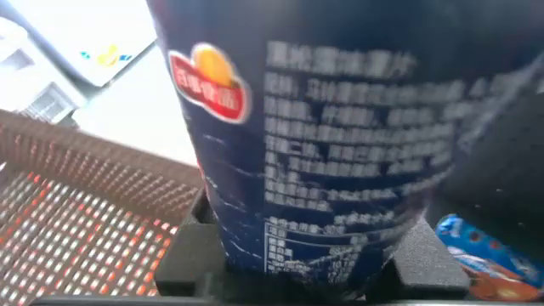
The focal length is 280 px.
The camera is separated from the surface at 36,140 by 10.4 in.
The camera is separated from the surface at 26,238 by 11.3 in.
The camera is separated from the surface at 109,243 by 10.9 in.
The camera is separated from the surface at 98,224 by 11.4 in.
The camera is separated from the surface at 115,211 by 11.6 in.
